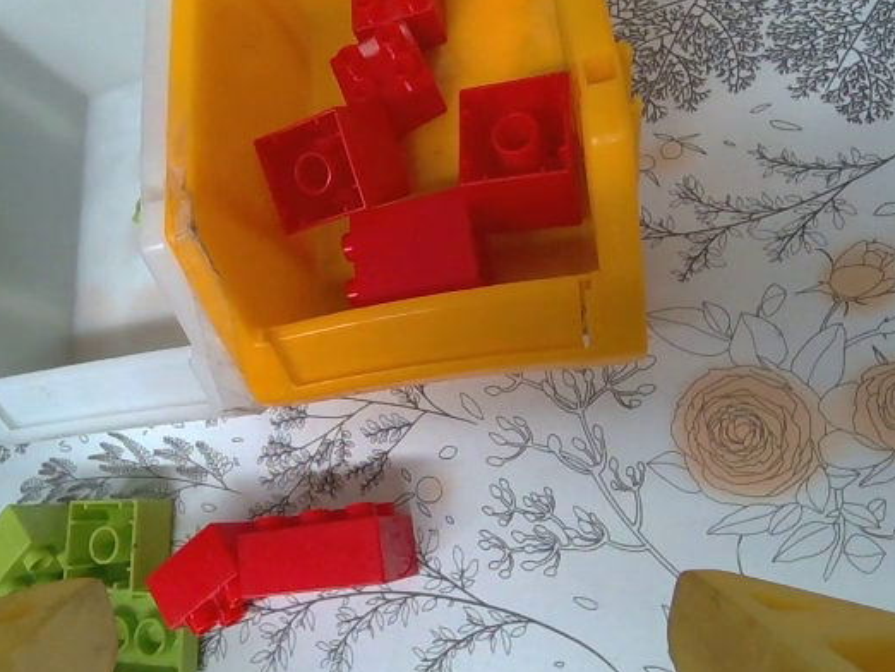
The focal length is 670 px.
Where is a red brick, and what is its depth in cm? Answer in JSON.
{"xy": [311, 554], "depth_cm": 19.9}
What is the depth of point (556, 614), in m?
0.201
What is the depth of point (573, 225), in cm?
21.9
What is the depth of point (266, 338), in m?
0.201
